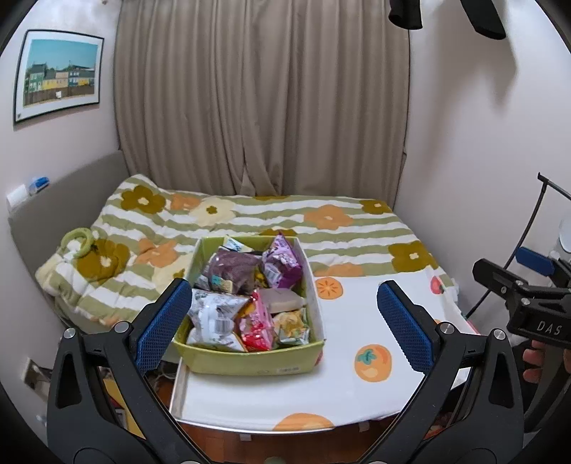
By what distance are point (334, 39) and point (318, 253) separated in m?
1.369

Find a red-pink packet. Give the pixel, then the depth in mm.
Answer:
[255, 327], 343 mm

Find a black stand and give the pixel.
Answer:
[528,225]

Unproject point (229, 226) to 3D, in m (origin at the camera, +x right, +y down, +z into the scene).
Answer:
(-0.321, 0.027, 1.225)

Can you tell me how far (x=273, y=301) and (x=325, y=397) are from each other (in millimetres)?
237

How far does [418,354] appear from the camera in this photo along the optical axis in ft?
0.220

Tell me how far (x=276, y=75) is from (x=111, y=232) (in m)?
1.335

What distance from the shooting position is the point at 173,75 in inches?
40.39

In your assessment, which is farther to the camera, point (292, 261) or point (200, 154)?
point (200, 154)

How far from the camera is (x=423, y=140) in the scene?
1208 mm

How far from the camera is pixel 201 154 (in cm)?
134.2

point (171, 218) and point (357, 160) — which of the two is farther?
point (357, 160)

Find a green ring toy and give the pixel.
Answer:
[76,243]

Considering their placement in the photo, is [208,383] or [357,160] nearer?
[208,383]

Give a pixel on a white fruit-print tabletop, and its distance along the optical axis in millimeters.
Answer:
(357, 321), 511 millimeters

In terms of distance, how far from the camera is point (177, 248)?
1.008 m

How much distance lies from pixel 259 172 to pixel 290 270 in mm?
1030

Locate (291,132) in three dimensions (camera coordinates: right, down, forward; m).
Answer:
(0.040, -0.604, 1.399)

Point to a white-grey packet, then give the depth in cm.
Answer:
(213,310), 32.7 cm

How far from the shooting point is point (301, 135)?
1.382 metres

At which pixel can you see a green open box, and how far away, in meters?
(249, 362), 0.315 meters

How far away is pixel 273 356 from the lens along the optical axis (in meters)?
0.314

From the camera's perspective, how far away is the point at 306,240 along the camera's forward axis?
1.151m
